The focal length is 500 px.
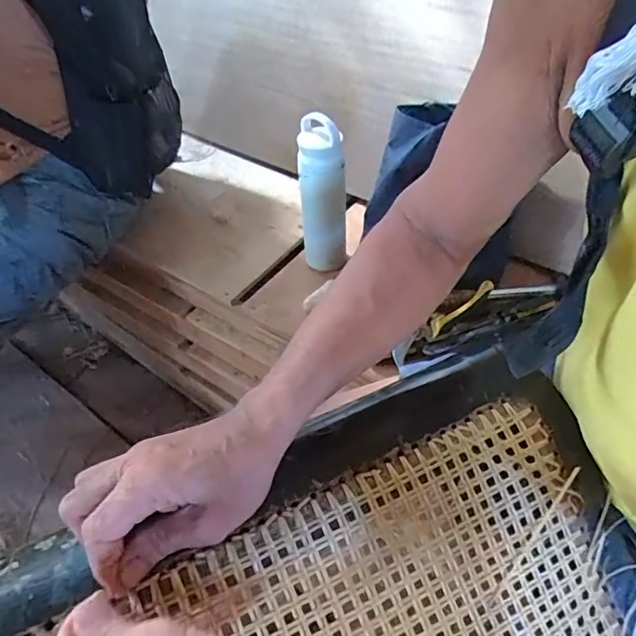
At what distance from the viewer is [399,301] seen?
398mm

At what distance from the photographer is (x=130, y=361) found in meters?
1.08

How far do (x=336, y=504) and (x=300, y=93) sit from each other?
30.73 inches

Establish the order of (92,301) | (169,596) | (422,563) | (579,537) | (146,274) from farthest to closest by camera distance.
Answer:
(92,301) > (146,274) > (579,537) > (422,563) > (169,596)

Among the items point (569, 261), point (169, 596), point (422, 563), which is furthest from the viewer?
point (569, 261)

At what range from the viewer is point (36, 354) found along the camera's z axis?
3.587 ft

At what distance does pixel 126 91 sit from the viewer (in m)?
0.77

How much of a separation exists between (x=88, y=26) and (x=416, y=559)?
106.9cm

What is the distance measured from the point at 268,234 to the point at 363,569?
25.15 inches

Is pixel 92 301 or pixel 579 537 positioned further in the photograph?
pixel 92 301

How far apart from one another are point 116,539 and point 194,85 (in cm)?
95.8

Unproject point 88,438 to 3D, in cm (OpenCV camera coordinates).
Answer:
(-43.5, 22.8, 95.6)

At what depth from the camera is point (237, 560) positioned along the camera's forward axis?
336mm

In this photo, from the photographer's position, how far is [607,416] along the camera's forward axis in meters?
0.32

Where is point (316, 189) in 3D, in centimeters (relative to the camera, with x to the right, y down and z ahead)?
(-0.3, -18.1, 70.6)

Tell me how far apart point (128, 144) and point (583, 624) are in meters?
0.88

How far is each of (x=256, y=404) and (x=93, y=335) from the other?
0.92 m

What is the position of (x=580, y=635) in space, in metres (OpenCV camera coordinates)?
(0.199, 0.241, 0.383)

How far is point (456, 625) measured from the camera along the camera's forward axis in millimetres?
359

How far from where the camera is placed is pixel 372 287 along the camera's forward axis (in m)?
0.39

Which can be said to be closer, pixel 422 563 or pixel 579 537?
pixel 422 563

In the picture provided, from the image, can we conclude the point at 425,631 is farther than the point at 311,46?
No

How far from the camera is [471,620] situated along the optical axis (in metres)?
0.36
